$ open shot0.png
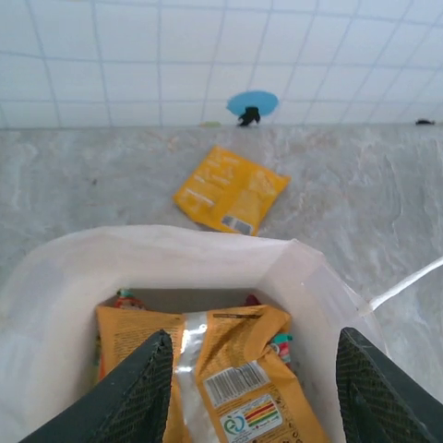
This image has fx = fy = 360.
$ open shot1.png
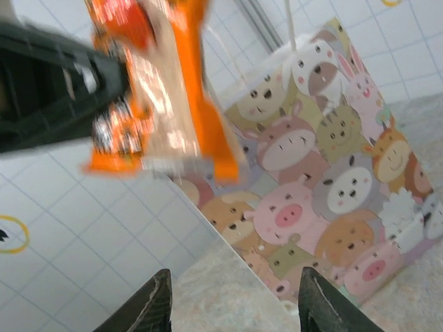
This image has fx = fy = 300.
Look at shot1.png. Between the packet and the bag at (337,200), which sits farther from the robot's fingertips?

the bag

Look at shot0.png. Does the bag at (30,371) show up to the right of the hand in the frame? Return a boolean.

false

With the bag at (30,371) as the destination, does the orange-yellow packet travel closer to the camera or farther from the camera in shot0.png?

closer

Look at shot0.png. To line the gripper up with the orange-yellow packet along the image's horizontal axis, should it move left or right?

left

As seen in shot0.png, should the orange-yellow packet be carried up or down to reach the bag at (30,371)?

down

